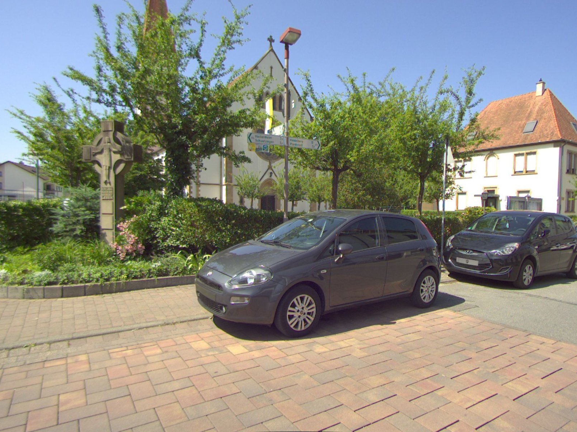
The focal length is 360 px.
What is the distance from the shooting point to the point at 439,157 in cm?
1090

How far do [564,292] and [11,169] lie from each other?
93749mm

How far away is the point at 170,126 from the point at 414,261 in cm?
540

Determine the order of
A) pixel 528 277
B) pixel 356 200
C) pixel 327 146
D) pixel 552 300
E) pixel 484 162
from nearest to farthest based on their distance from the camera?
pixel 552 300
pixel 528 277
pixel 327 146
pixel 356 200
pixel 484 162

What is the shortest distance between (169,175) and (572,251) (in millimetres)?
9646

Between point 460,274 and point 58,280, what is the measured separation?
26.5 feet

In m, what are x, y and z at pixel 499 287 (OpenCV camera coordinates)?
(4.31, 1.40, 7.07)

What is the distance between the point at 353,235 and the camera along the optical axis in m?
5.53

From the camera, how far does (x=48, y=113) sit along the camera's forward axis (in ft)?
36.3

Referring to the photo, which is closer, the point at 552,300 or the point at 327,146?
the point at 552,300

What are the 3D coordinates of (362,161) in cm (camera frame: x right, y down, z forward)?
(207, -146, 983)

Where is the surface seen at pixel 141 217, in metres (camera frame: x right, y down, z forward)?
(-3.08, 0.03, 7.56)

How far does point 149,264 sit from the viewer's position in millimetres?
6925

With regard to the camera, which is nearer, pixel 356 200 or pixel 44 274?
pixel 44 274

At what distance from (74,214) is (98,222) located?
25.4 inches

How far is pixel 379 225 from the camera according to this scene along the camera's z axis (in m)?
5.14

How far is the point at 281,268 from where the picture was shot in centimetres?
408

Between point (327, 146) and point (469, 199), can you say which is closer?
point (327, 146)

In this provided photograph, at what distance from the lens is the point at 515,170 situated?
33.7m

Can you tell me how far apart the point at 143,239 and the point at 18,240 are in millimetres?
3060

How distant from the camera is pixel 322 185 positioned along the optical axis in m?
22.9

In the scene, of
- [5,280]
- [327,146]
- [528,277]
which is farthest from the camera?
[327,146]

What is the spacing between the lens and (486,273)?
7173 mm
